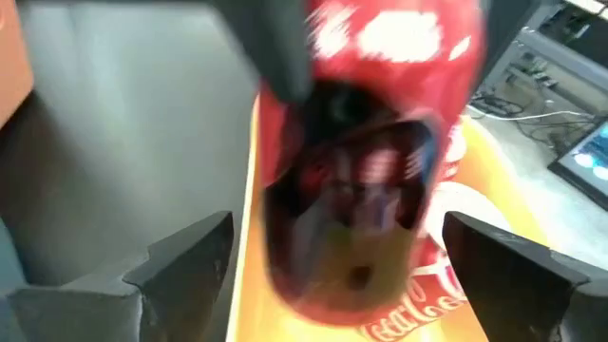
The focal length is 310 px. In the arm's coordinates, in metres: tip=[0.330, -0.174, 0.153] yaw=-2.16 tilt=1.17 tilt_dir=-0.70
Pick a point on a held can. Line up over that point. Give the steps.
Held can: pixel (370, 142)
Spot straight below the gripper: (337, 224)
Offset right in the picture ≈ -0.002 m
Offset up in the picture ≈ 0.000 m
Picture right, in the arm's axes = (cos(yaw), sin(yaw)) = (cos(-2.16), sin(-2.16)) = (-0.556, -0.831)
Picture up, in the arm's axes = (-sin(yaw), cos(yaw)) = (0.831, -0.556)
Move = offset right * picture right + offset up * picture up = -0.002 * (-0.556, -0.831) + 0.000 * (0.831, -0.556) = (0.001, 0.002) m
Goal = tip + move = (0.330, -0.174) + (0.001, 0.002) = (0.331, -0.172) m
Distance to move = sqrt(0.001^2 + 0.002^2) = 0.002 m
Already lined up (within 0.02 m)? 0.002 < 0.02, so yes
